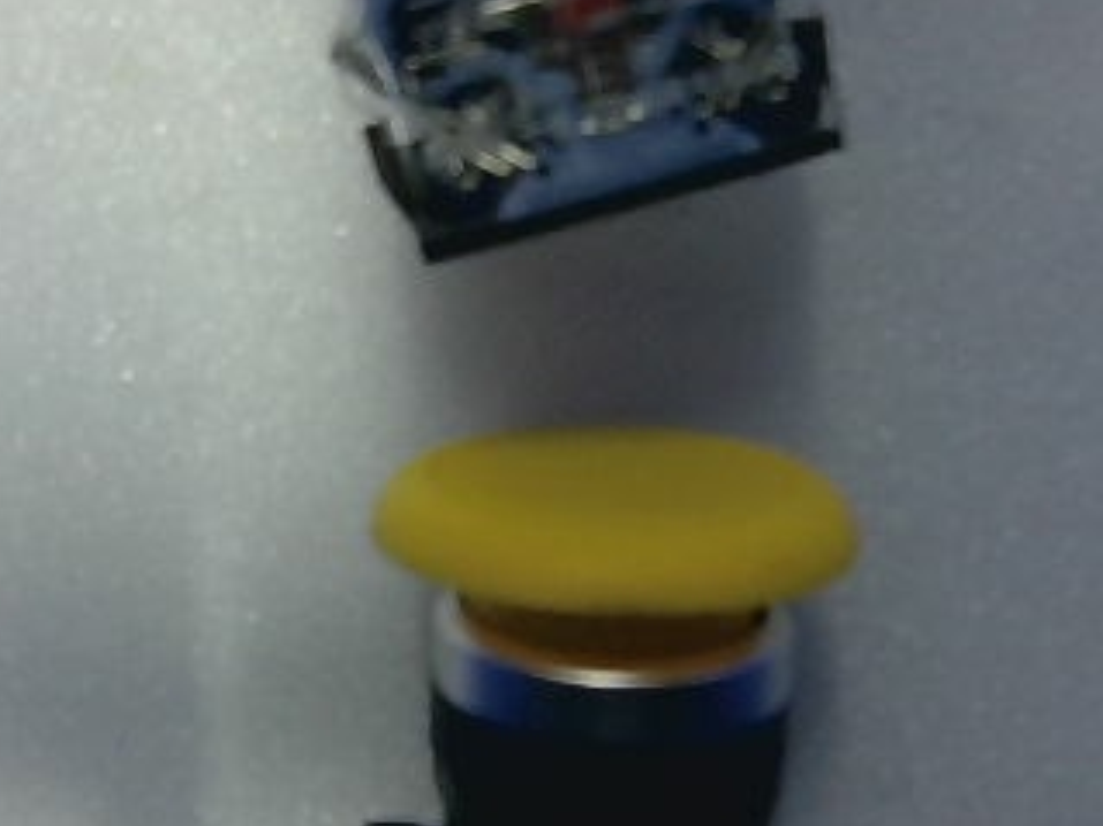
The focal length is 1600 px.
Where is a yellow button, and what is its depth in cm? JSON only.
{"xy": [534, 520], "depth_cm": 13.0}
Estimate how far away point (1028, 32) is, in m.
0.145
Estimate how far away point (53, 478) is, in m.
0.150
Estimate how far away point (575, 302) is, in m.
0.148
